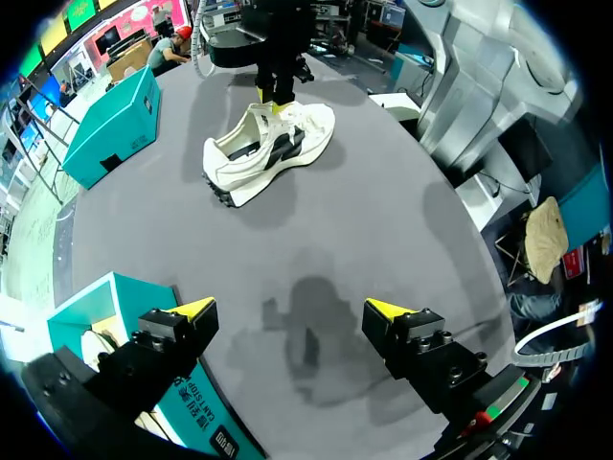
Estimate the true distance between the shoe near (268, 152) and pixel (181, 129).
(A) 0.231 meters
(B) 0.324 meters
(B) 0.324 meters
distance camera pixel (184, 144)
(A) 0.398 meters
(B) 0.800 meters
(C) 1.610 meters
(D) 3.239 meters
(A) 0.398 meters
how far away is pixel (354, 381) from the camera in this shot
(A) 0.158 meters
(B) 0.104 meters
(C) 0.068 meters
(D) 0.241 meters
(D) 0.241 meters
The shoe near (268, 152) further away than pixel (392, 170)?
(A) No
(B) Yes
(A) No
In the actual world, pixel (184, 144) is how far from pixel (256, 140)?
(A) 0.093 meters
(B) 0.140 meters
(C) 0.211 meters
(C) 0.211 meters
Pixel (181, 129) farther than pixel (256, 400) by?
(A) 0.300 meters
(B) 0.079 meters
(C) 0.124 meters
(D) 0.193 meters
(D) 0.193 meters
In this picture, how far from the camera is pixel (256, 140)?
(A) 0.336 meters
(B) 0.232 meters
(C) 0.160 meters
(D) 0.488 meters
(A) 0.336 meters
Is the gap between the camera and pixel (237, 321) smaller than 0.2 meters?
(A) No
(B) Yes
(A) No
